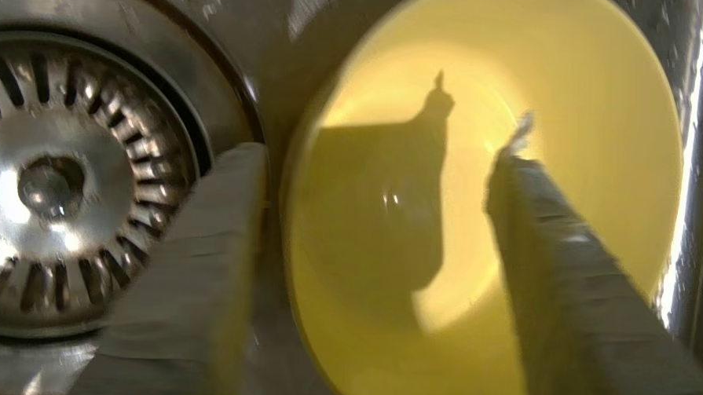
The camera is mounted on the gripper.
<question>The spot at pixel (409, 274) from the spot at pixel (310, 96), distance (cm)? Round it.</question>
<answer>7 cm</answer>
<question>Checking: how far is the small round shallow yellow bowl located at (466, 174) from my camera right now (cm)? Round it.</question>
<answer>18 cm</answer>
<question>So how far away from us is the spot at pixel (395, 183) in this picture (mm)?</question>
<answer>167 mm</answer>
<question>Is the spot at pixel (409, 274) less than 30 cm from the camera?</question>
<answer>yep</answer>
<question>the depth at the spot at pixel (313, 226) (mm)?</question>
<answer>159 mm</answer>
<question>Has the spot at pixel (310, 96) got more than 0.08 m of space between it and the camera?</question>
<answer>yep</answer>
